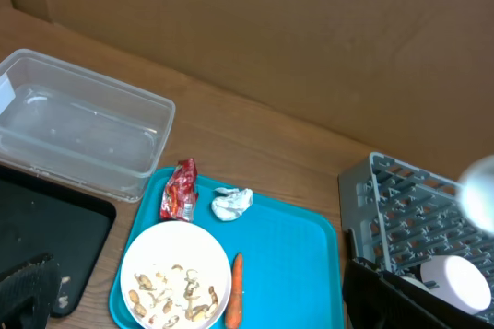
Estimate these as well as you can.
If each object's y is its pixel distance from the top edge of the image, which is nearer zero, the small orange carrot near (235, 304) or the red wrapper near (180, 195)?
The red wrapper
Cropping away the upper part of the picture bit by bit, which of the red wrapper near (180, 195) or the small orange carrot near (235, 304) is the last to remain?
The small orange carrot
